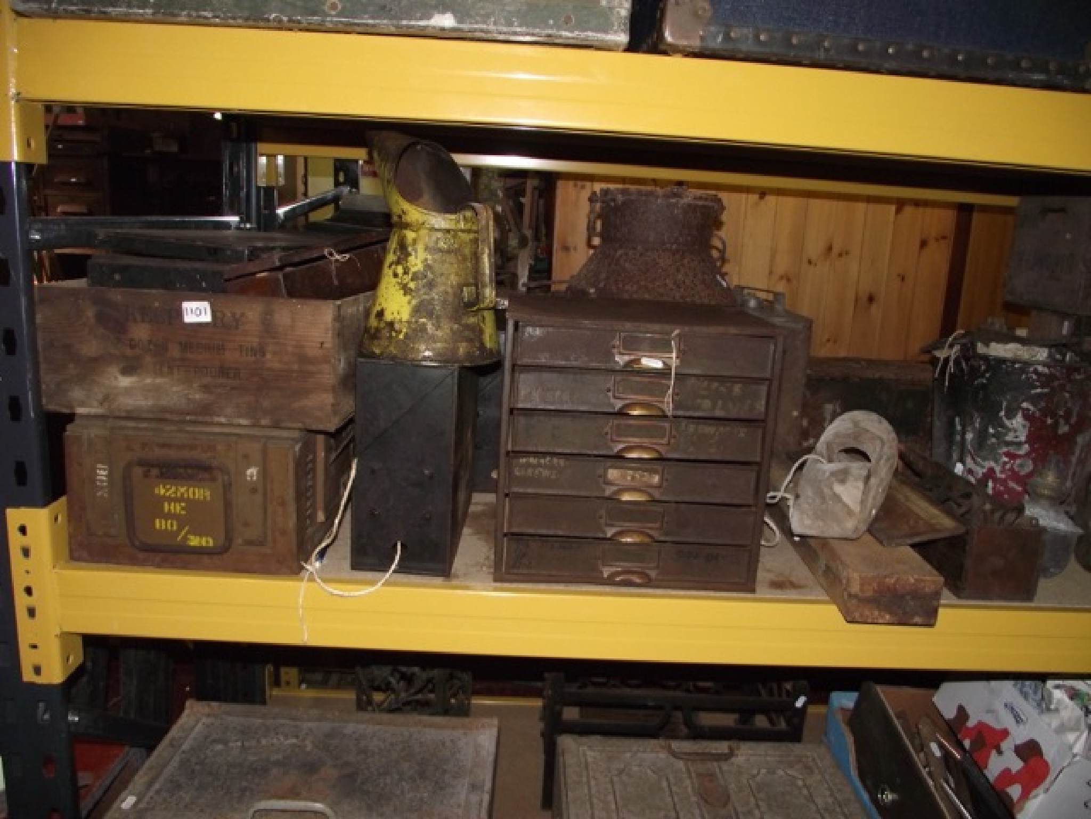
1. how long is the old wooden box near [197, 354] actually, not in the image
Somewhere around 0.41 m.
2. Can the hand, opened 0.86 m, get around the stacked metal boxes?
yes
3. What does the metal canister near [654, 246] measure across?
Close to 0.24 m.
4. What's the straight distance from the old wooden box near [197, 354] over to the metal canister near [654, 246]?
0.82 m or so.
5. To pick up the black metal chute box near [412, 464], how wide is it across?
About 0.15 m, judging by the image.
